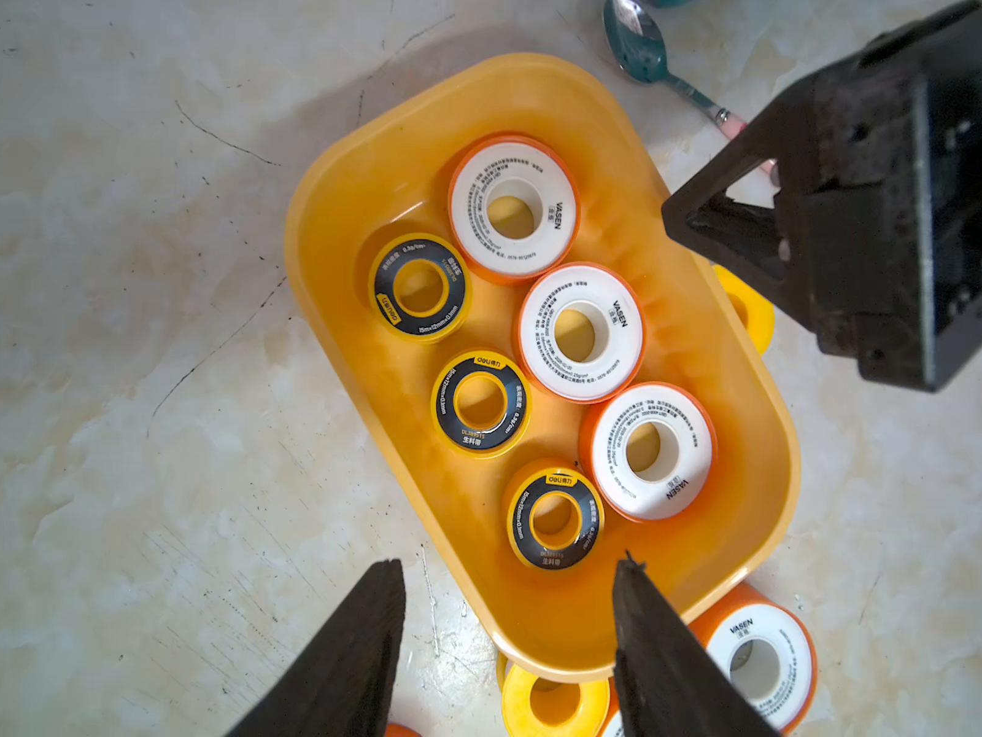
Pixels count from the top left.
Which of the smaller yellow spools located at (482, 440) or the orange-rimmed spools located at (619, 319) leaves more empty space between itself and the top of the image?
the smaller yellow spools
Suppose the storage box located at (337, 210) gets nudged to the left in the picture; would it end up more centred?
no
